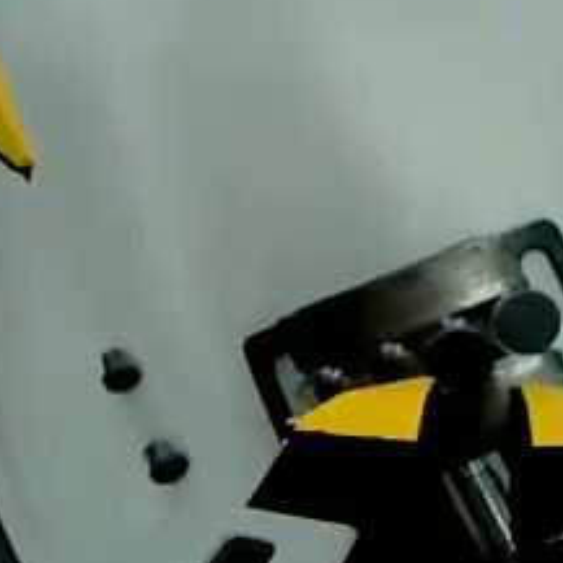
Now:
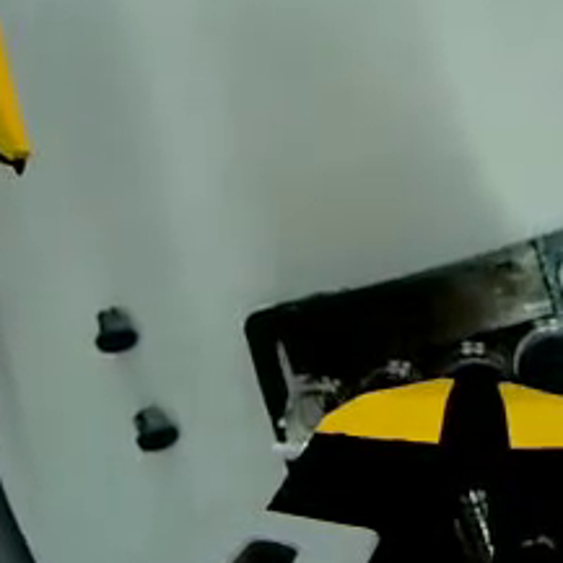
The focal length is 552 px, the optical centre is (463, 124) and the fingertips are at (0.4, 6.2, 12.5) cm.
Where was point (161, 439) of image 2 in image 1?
[173, 470]
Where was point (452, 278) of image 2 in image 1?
[425, 268]
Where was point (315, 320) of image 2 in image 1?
[307, 318]
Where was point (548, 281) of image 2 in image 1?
[511, 267]
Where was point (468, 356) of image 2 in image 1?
[450, 327]
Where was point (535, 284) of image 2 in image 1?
[499, 263]
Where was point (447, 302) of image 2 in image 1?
[422, 285]
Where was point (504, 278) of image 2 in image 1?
[471, 261]
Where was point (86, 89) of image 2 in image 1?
[65, 147]
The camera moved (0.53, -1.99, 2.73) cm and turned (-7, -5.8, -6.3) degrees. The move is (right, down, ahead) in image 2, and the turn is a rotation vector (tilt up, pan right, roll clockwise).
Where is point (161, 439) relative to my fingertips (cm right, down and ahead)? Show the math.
In image 1: (173, 470)
Lens distortion: large, but it mostly cancels out here
With the camera's turn undone = (173, 470) rotated by (7, 5.8, 6.3) degrees = (227, 342)
Shift in y = 342 - 439 = -97 px
Pixels from centre = 342 - 124 = 218 px
Depth = (focal length * move down - pixels from centre * move ahead) / shift = (552 * (-1.99) - 218 * 2.73) / (-97) = (-1098.48 - 595.14) / (-97) = -1693.62 / (-97) = 17.5 cm
Right of the camera ~ -12.5 cm
Down from the camera ~ 13.0 cm
From the fingertips = (right, down, depth) - fingertips = (-12.5, 13.0, 17.5) - (0.4, 6.2, 12.5) = (-12.9, 6.8, 5.0) cm
Between the fingers? no
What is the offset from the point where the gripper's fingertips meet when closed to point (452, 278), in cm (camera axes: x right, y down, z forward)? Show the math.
In image 1: (425, 268)
Lens distortion: small
With the camera's turn undone = (425, 268) rotated by (7, 5.8, 6.3) degrees = (470, 196)
Shift in y = 196 - 278 = -82 px
Pixels from centre = 196 - 124 = 72 px
Depth = (focal length * move down - pixels from centre * move ahead) / shift = (552 * (-1.99) - 72 * 2.73) / (-82) = (-1098.48 - 196.56) / (-82) = -1295.04 / (-82) = 15.8 cm
Right of the camera ~ -0.3 cm
Down from the camera ~ 4.6 cm
From the fingertips = (right, down, depth) - fingertips = (-0.3, 4.6, 15.8) - (0.4, 6.2, 12.5) = (-0.7, -1.6, 3.3) cm
Between the fingers? no
